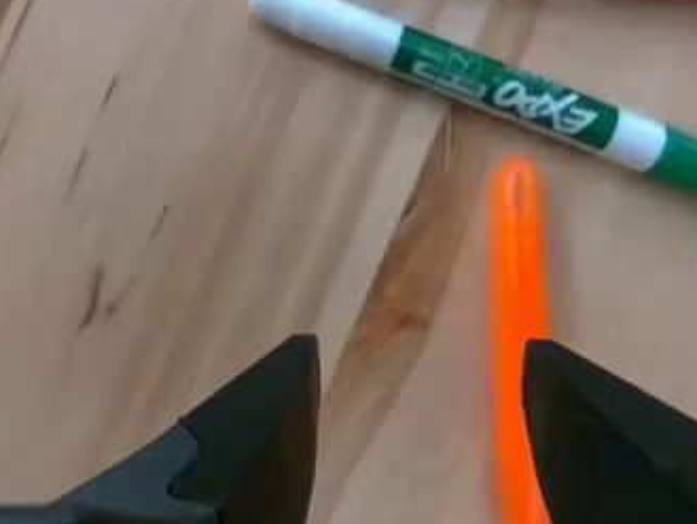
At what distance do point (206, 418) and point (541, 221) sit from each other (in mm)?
92

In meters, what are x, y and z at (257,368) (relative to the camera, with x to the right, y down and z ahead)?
(-0.012, 0.014, 0.091)

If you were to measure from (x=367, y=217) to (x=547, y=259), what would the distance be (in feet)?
0.135

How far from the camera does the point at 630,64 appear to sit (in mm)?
151

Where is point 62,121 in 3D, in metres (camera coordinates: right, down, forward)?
(-0.056, -0.027, 0.136)

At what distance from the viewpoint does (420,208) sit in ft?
0.479

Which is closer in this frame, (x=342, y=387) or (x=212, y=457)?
(x=212, y=457)

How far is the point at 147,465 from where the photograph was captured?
66 millimetres

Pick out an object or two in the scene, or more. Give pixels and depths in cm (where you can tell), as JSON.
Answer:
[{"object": "orange marker", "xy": [513, 357]}, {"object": "green marker", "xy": [545, 102], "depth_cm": 13.9}]

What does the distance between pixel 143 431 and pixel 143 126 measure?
61 millimetres

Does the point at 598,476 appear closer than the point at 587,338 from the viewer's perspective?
Yes

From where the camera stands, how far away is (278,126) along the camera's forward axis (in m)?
0.141

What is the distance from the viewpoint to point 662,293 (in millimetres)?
154

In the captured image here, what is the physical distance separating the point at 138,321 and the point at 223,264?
20mm

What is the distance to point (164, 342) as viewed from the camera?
14.0 cm

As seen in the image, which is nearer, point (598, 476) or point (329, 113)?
point (598, 476)

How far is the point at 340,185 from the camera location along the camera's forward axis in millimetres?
143

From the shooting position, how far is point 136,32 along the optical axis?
137 millimetres
